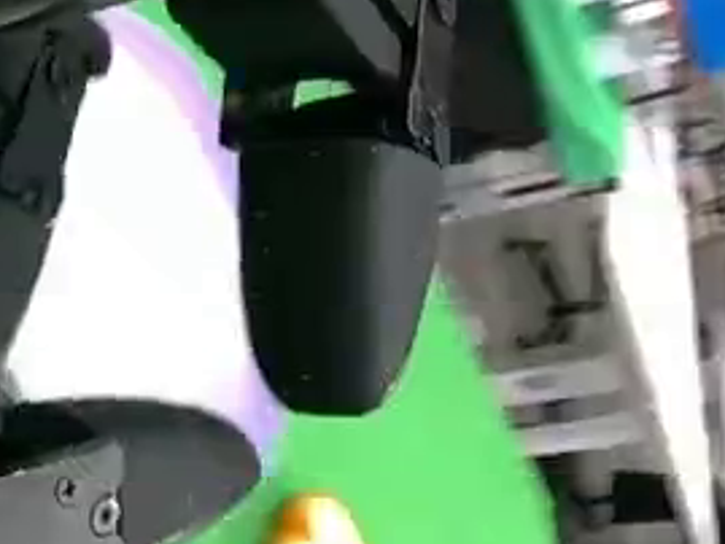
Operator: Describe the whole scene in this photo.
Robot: Dark gripper fingers are seen up close over a bright green surface, with a large white shape edged in pale purple beside them. A small orange and whitish object peeks in at the bottom edge. The right side shows a blurry, cluttered grey background with a bright white strip.
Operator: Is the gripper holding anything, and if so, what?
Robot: The gripper doesn't appear to be holding anything between its dark fingers.
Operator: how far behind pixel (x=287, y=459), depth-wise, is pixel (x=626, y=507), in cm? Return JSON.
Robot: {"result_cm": 251.7}
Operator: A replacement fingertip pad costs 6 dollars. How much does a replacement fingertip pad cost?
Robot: 6 dollars
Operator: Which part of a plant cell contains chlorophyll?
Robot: Chlorophyll is found in the chloroplasts.
